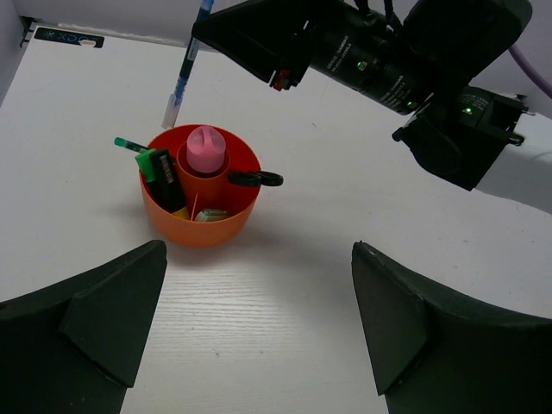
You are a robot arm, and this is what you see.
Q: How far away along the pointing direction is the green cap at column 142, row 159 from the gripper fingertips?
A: 207 millimeters.
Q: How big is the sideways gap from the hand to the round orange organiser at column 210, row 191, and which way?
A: 67 millimeters left.
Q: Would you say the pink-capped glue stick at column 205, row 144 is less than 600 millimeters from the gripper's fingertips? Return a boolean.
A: True
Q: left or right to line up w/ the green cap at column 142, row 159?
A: Left.
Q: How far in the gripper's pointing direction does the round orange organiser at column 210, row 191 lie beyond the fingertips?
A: 191 millimeters.
